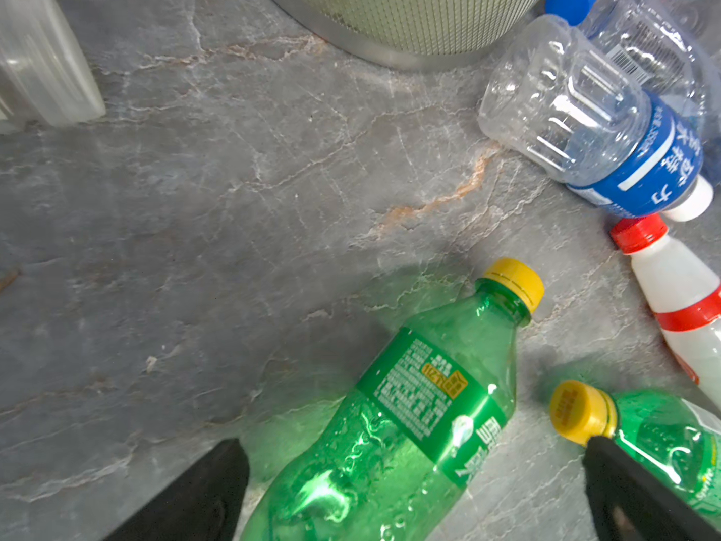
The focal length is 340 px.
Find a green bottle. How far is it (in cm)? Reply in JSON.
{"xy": [352, 505], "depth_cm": 11.8}
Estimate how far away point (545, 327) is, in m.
0.22
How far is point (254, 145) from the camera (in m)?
0.17
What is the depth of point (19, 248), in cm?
13.3
